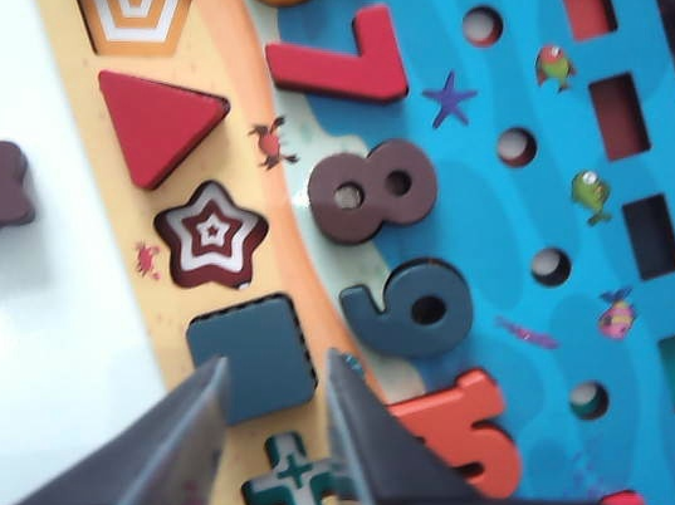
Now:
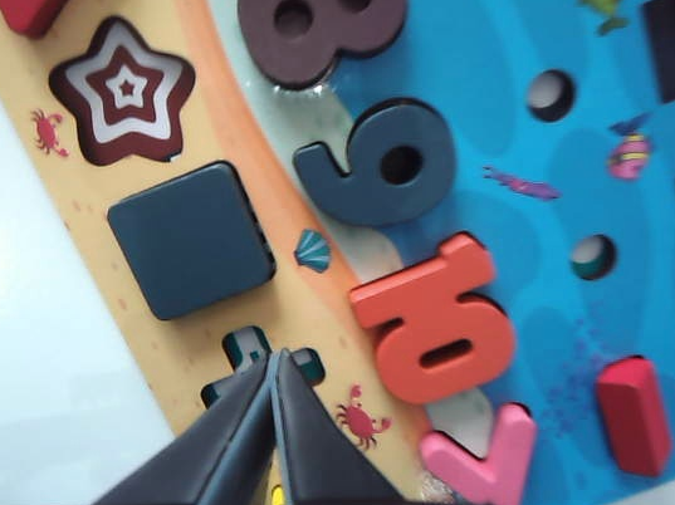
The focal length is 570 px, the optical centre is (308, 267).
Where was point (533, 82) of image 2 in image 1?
[536, 255]
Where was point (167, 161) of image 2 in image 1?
[237, 288]
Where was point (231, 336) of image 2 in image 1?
[273, 439]
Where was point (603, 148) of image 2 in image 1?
[595, 311]
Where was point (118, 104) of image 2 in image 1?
[204, 242]
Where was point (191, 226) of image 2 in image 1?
[252, 346]
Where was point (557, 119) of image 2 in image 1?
[556, 285]
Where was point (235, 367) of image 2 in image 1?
[273, 466]
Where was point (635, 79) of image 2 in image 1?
[621, 258]
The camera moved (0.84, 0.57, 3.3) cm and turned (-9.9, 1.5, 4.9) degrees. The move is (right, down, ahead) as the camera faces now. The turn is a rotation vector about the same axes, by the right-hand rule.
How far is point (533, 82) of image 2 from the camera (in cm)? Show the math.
Same point in image 1: (536, 255)
Lens distortion: small
With the camera's turn undone = (536, 255) rotated by (9.9, -1.5, -4.9) degrees = (517, 137)
Parallax in y = 137 - 82 = 55 px
Pixels from centre = 137 - 267 = -130 px
Depth = (focal length × move down - pixels from centre × move ahead) / parallax = (570 × 0.57 - (-130) × 3.3) / 55 = (324.9 - (-429)) / 55 = 753.9 / 55 = 13.7 cm
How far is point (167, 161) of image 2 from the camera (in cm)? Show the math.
Same point in image 1: (237, 288)
Lens distortion: small
With the camera's turn undone = (237, 288) rotated by (9.9, -1.5, -4.9) degrees = (219, 196)
Parallax in x = 219 - 167 = 52 px
Pixels from centre = 219 - 308 = -89 px
Depth = (focal length × move right - pixels from centre × move ahead) / parallax = (570 × 0.84 - (-89) × 3.3) / 52 = (478.8 - (-293.7)) / 52 = 772.5 / 52 = 14.9 cm
